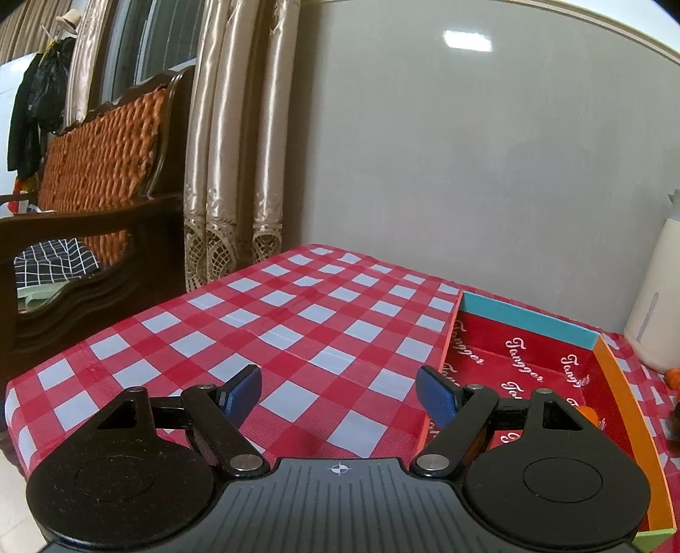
Question: depth from camera for the spot at pixel (352, 46)
(in metres) Digits only.
Answer: 0.48

Question: So how far away from us is the spot at pixel (595, 284) in this picture (metres)? Digits only.
Answer: 0.41

Question: Is the spot at pixel (218, 354) less than 0.1 m out from the lens?
Answer: No

Question: Let me know the depth of the spot at pixel (230, 291). (in metres) Digits only.
Answer: 0.38

Question: distance the spot at pixel (595, 284) and the spot at pixel (74, 376)
(in metres) Digits only.
Answer: 0.70

Question: I want to know how far the spot at pixel (74, 376) is from the camera. (in metres) Digits only.
Answer: 0.19

Question: Estimate how far from the lens the spot at pixel (64, 314) is. (in metres) Digits only.
Answer: 0.48

Question: depth of the spot at pixel (172, 391)
(in metres) Digits only.
Answer: 0.21

